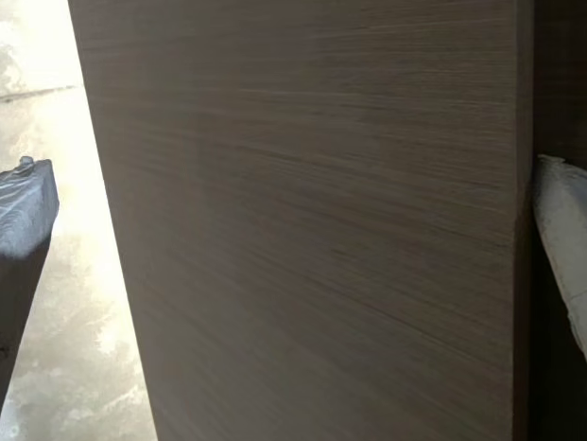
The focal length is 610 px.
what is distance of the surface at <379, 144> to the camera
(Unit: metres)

about 0.143 metres

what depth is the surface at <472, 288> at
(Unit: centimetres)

about 13.2 centimetres

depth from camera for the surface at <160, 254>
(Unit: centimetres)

about 28.0 centimetres

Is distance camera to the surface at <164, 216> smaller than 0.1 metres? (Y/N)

N

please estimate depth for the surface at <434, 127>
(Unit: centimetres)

about 12.9 centimetres

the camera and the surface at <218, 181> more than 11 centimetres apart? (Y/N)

Y

